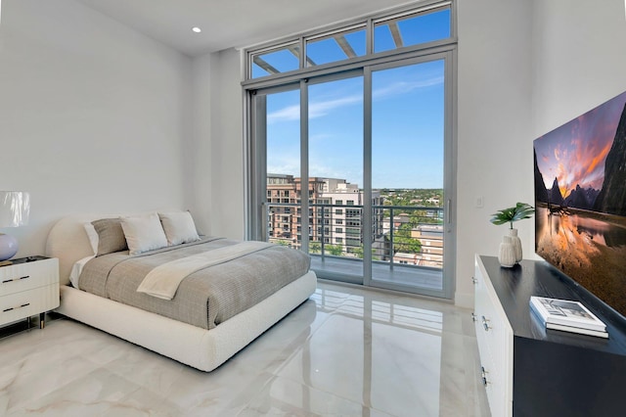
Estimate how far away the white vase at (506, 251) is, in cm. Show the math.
Opposite edges: (505, 235), (507, 268)
Physical span ≈ 22.1 cm
Apparent span = √((507 − 505)² + (268 − 235)²) = 33 px
Focal length ≈ 300 px
Distance = focal length × physical span ÷ apparent span = 300 × 22.1 ÷ 33 = 200.9 cm
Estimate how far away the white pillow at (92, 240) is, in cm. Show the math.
Opposite edges: (84, 223), (96, 255)
Physical span ≈ 32.9 cm
Apparent span = √((96 − 84)² + (255 − 223)²) = 34 px
Distance = focal length × physical span ÷ apparent span = 300 × 32.9 ÷ 34 = 290.3 cm
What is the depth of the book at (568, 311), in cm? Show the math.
Opposite edges: (530, 297), (606, 331)
Physical span ≈ 32.2 cm
Apparent span = √((606 − 530)² + (331 − 297)²) = 83 px
Distance = focal length × physical span ÷ apparent span = 300 × 32.2 ÷ 83 = 116.4 cm
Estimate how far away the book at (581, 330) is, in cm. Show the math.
Opposite edges: (546, 327), (608, 335)
Physical span ≈ 22.7 cm
Apparent span = √((608 − 546)² + (335 − 327)²) = 63 px
Distance = focal length × physical span ÷ apparent span = 300 × 22.7 ÷ 63 = 108.1 cm
